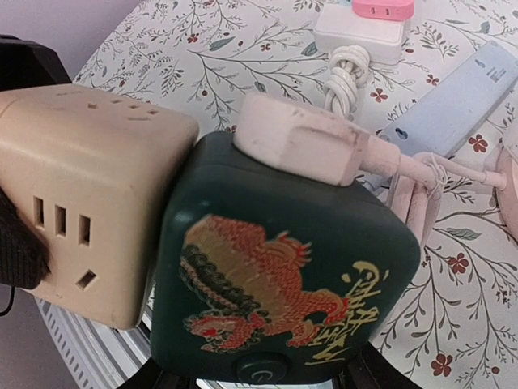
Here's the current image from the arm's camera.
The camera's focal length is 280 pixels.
- If something is placed just right of the beige cube adapter located at (92, 158) in the picture, is it on the side of the beige cube adapter located at (92, 158) that faces the dark green socket cube located at (283, 267)?
- yes
- If the dark green socket cube located at (283, 267) and the beige cube adapter located at (92, 158) are sorted by x with reverse=True, which ends up last, the beige cube adapter located at (92, 158) or the dark green socket cube located at (283, 267)?
- the beige cube adapter
